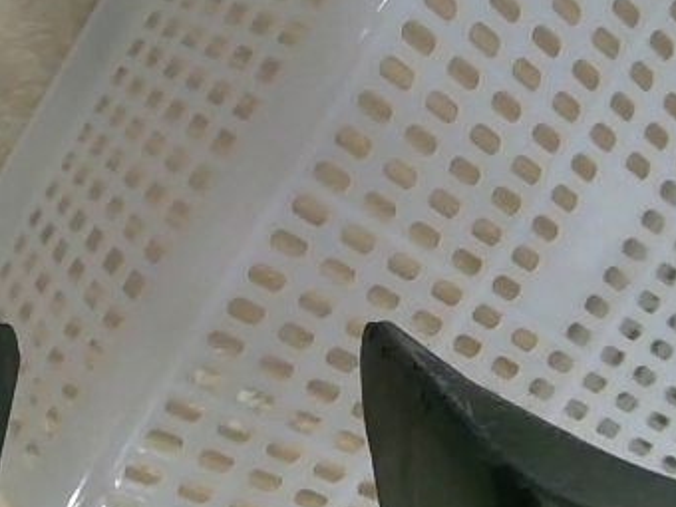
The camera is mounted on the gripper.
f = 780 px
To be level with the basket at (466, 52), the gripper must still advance 7.3cm.
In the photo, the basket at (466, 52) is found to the right of the gripper.
